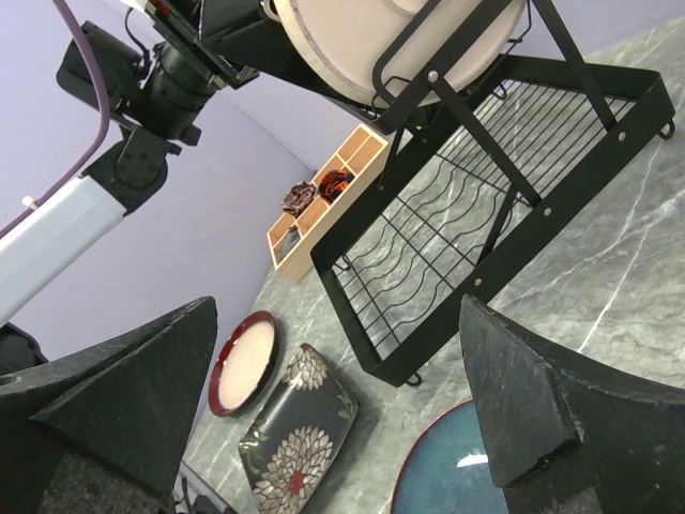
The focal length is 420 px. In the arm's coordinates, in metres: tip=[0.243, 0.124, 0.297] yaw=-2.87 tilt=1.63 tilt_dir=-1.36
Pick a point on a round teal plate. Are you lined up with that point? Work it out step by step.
Round teal plate: at (443, 479)
Where the gripper would land, going straight down: (640, 490)
Gap right in the picture ≈ -0.149 m
Gap up in the picture ≈ 0.035 m
Picture right, in the arm's axes = (cos(yaw), sin(yaw)) = (cos(-2.87), sin(-2.87)) = (-0.963, -0.268)
Picture up, in the arm's axes = (-sin(yaw), cos(yaw)) = (0.268, -0.963)
Move = gap right × picture right + gap up × picture up = -0.149 × (-0.963, -0.268) + 0.035 × (0.268, -0.963) = (0.153, 0.006) m
New position = tip + move = (0.243, 0.124) + (0.153, 0.006) = (0.396, 0.130) m
Distance to move = √(0.153² + 0.006²) = 0.153 m
Lined up (within 0.02 m)? 0.153 ≥ 0.02, so no
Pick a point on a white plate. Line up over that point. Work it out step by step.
White plate: at (340, 36)
Where the gripper would land, going straight down: (640, 490)
Gap right in the picture ≈ 0.013 m (measured in the arm's xy plane; from this camera angle, the point appears left of the landing spot)
Gap up in the picture ≈ 0.218 m
Picture right, in the arm's axes = (cos(yaw), sin(yaw)) = (cos(-2.87), sin(-2.87)) = (-0.963, -0.268)
Picture up, in the arm's axes = (-sin(yaw), cos(yaw)) = (0.268, -0.963)
Move = gap right × picture right + gap up × picture up = 0.013 × (-0.963, -0.268) + 0.218 × (0.268, -0.963) = (0.046, -0.213) m
New position = tip + move = (0.243, 0.124) + (0.046, -0.213) = (0.289, -0.089) m
Distance to move = √(0.046² + (-0.213)²) = 0.218 m
Lined up to begin with (within 0.02 m)? 0.218 ≥ 0.02, so no
